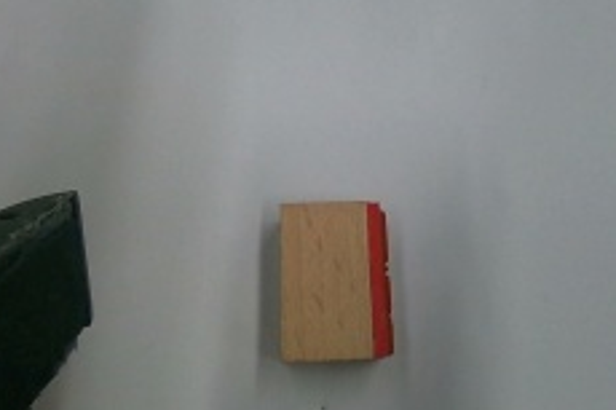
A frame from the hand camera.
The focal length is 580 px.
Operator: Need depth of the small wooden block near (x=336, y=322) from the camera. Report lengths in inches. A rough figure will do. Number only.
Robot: 5
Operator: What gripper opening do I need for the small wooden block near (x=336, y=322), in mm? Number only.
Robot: 24
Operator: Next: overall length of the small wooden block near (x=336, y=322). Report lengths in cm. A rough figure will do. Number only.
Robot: 4
